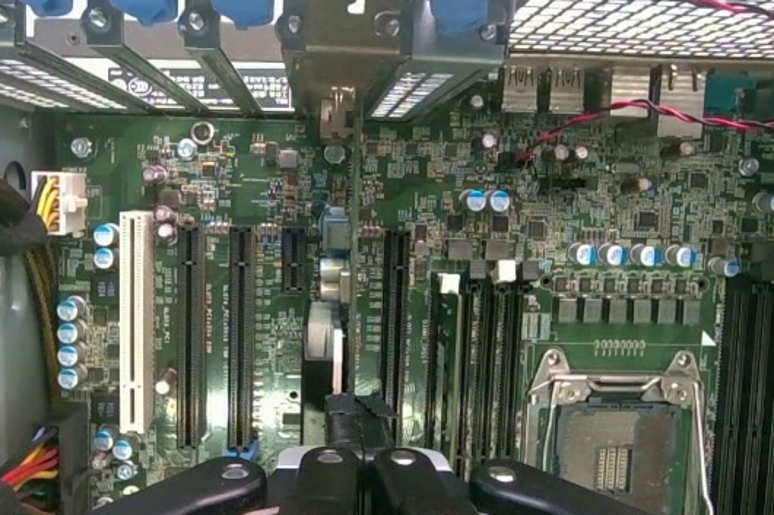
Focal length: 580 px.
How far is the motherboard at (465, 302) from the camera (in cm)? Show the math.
Physical size: about 27.3 cm
Edges: (61, 284), (723, 314)
Size in pixels = sqrt((723 - 61)^2 + (314 - 284)^2) = 663 px
Depth = focal length * physical size / size in pixels = 580 * 27.3 / 663 = 23.9 cm
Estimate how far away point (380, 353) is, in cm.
23.5
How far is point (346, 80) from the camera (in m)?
0.149
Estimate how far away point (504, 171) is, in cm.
23.2
